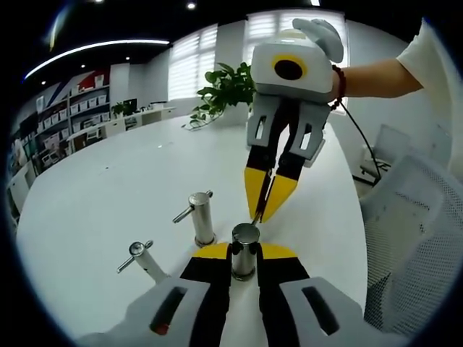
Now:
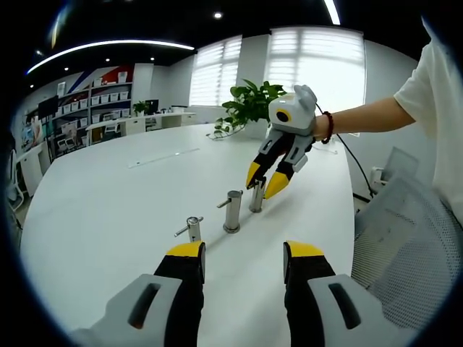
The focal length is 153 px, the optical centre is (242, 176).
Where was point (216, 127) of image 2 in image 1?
[192, 116]
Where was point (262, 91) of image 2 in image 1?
[239, 73]
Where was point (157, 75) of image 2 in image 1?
[134, 74]
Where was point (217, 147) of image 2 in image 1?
[195, 138]
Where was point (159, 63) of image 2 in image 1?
[135, 62]
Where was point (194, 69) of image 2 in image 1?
[171, 63]
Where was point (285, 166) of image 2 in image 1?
moved
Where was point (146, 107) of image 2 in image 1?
[124, 107]
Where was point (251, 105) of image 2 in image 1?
[228, 88]
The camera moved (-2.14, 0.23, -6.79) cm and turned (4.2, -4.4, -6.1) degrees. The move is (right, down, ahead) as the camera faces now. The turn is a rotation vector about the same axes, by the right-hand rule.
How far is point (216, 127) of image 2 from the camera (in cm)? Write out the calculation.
Same point in image 1: (192, 116)
Lens distortion: too large to triangulate
Depth by eye ≈ 76.9 cm
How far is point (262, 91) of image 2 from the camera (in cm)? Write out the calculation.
Same point in image 1: (239, 73)
Lens distortion: too large to triangulate
Depth by eye ≈ 80.0 cm
